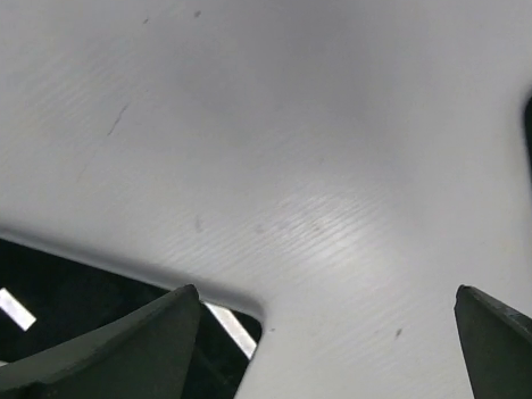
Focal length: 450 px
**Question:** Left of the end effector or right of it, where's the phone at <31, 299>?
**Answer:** From what I can see, left.

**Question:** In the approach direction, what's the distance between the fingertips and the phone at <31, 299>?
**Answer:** Close to 34 millimetres.

